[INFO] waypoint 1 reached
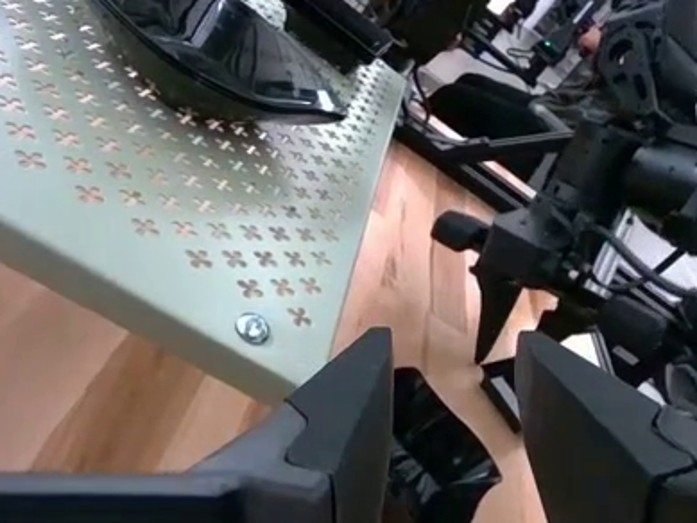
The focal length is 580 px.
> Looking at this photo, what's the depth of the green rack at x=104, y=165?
~17.4 centimetres.
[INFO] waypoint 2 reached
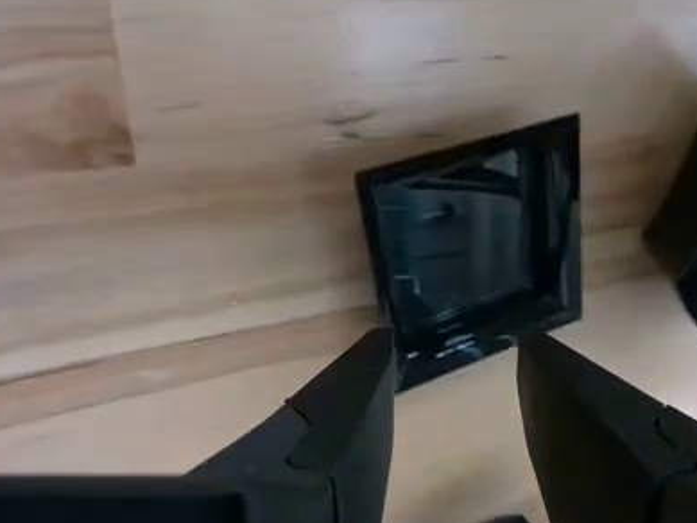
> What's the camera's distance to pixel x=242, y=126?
~13.7 centimetres.
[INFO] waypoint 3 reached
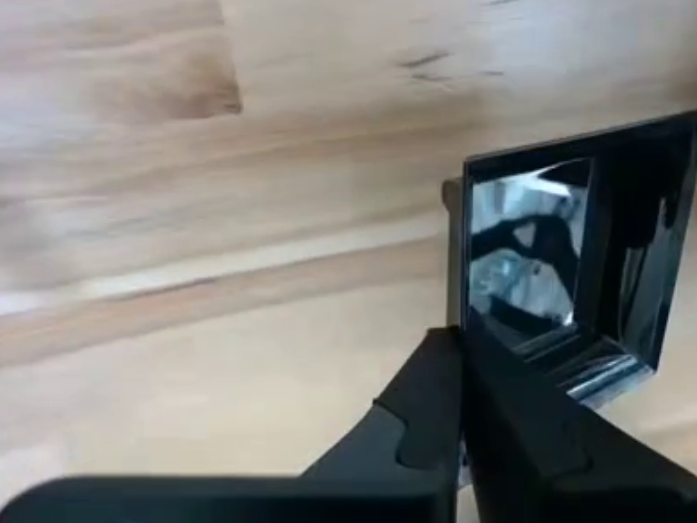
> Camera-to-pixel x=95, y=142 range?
~15.8 centimetres.
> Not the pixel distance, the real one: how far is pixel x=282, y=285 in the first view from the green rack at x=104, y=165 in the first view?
~6.1 centimetres.
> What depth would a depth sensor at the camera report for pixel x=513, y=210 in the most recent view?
~11.4 centimetres.
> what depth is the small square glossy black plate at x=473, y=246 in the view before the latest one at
~15.4 centimetres.
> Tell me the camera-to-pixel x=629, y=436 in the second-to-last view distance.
~6.4 centimetres.
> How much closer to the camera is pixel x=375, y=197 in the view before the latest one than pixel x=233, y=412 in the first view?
17.3 centimetres.
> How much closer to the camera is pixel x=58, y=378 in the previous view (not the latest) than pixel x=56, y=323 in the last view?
2.9 centimetres.
